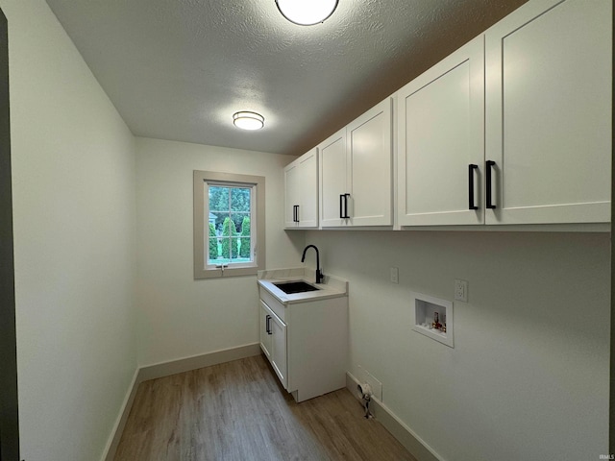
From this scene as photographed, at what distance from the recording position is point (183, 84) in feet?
4.95

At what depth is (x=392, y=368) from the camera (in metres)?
1.75

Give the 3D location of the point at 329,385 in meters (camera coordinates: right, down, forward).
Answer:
(0.19, 1.39, 2.15)

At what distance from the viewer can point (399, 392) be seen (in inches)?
66.6

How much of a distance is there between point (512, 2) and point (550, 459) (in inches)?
73.6

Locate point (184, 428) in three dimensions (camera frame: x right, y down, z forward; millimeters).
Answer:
(-915, 1481, 1787)

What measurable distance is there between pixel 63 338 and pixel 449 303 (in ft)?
6.25

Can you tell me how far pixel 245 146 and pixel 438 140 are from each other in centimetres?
215

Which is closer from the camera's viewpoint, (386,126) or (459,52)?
(459,52)

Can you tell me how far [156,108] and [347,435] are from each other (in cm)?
279

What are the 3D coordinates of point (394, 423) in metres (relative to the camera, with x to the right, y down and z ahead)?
(0.61, 1.36, 1.69)

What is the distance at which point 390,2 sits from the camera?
3.12 ft

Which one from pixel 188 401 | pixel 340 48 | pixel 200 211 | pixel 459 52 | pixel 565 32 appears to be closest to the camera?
pixel 565 32

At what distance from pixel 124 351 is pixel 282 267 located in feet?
5.44

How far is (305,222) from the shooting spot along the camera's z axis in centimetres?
239

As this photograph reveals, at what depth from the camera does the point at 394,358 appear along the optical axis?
174cm

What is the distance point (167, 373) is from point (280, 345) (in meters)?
1.31

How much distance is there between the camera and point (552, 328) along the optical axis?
976 millimetres

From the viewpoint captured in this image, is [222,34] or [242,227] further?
[242,227]

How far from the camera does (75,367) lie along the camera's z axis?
3.76 feet

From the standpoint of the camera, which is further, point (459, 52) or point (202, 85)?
point (202, 85)

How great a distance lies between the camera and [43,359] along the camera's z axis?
2.95 ft

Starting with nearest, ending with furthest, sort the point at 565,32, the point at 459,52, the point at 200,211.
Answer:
the point at 565,32 → the point at 459,52 → the point at 200,211
